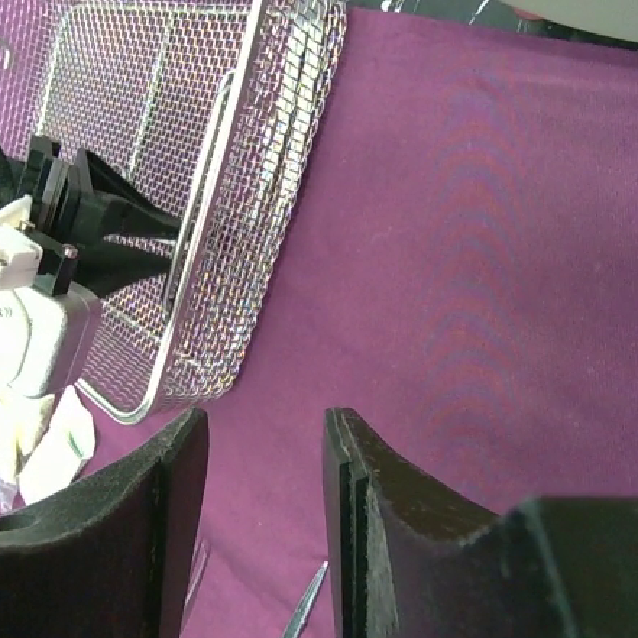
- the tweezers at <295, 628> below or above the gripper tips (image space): below
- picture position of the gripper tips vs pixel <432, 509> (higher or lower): higher
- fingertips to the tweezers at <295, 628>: 202 millimeters
